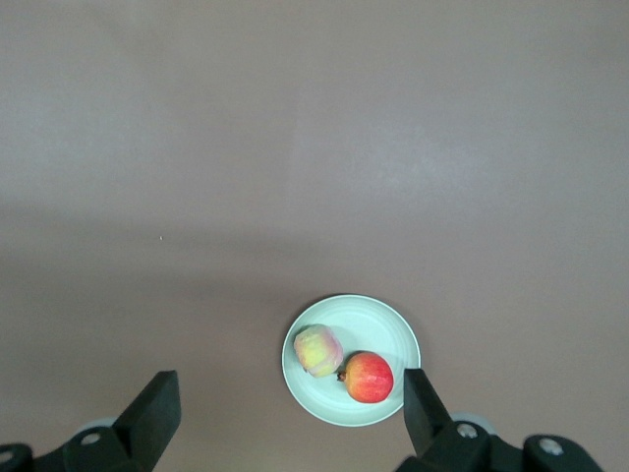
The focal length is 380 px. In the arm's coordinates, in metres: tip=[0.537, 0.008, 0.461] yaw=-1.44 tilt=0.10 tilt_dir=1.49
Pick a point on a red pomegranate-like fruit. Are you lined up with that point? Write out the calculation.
Red pomegranate-like fruit: pixel (368, 376)
Going straight down, the gripper lands at: (334, 247)
Gap right in the picture ≈ 0.052 m
Gap up in the picture ≈ -0.188 m
Picture right, in the arm's axes = (cos(yaw), sin(yaw)) = (cos(-1.44), sin(-1.44)) = (0.130, -0.991)
Picture up, in the arm's axes = (-sin(yaw), cos(yaw)) = (0.991, 0.130)
Move = gap right * picture right + gap up * picture up = 0.052 * (0.130, -0.991) + (-0.188) * (0.991, 0.130) = (-0.180, -0.076) m
Goal = tip + move = (0.537, 0.008) + (-0.180, -0.076) = (0.357, -0.068) m
Distance to move = sqrt((-0.180)^2 + (-0.076)^2) = 0.195 m
Lined up (within 0.02 m)? 0.195 >= 0.02, so no
